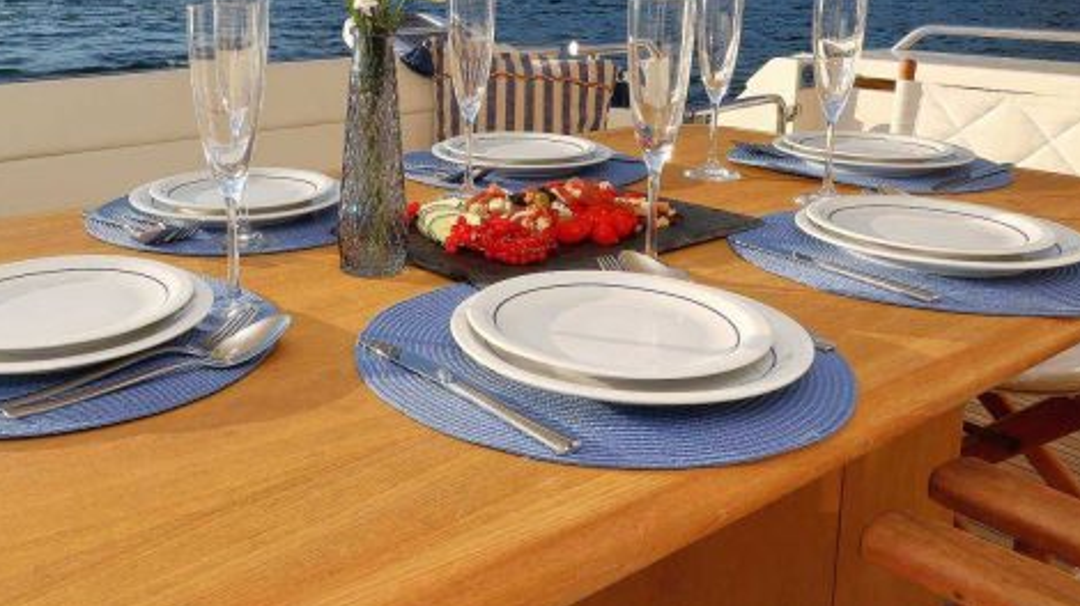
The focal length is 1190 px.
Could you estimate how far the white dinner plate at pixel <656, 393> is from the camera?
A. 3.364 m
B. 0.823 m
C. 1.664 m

B. 0.823 m

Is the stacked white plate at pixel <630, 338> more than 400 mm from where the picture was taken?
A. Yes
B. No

A. Yes

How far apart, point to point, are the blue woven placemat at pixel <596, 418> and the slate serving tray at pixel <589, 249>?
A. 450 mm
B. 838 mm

A. 450 mm

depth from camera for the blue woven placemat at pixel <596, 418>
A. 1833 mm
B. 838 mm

B. 838 mm

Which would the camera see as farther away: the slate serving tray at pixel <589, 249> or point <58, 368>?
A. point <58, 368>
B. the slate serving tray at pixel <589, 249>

B. the slate serving tray at pixel <589, 249>

